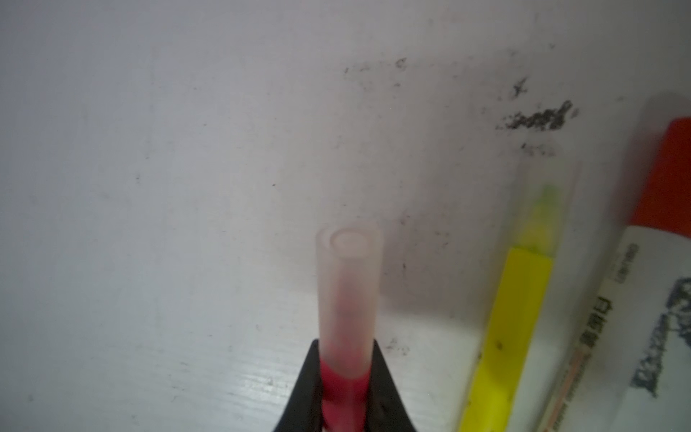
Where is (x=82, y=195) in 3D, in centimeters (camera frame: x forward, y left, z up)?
(15.2, 16.5, 1.0)

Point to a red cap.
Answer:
(669, 175)

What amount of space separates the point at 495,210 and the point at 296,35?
0.405ft

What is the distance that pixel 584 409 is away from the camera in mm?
98

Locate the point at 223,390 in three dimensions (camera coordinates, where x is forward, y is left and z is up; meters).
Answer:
(0.134, 0.067, -0.093)

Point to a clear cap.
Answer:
(542, 209)

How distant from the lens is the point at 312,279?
0.123m

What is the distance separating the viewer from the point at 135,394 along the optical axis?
0.480 feet

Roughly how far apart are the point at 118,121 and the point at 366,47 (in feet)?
0.496

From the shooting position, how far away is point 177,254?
13.8 cm

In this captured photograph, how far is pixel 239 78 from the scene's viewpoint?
129mm

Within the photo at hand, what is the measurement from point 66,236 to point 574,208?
0.279 metres

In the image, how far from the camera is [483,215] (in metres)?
0.106

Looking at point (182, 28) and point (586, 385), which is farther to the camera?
point (182, 28)

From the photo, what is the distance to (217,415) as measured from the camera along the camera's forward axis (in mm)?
135

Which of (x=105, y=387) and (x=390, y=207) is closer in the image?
(x=390, y=207)

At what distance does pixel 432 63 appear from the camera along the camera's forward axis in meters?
0.110

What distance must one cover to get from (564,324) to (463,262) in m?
0.044
